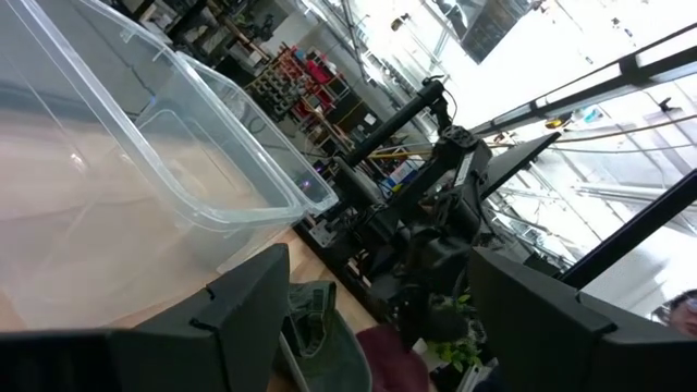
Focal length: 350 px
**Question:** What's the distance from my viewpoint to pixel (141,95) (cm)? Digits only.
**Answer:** 40

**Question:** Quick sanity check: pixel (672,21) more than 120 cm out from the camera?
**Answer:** yes

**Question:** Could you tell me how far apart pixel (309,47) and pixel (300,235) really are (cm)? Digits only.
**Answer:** 458

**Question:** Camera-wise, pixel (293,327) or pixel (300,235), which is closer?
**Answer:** pixel (293,327)

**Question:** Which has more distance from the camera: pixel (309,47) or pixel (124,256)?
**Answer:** pixel (309,47)

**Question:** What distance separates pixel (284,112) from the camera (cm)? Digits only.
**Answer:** 462

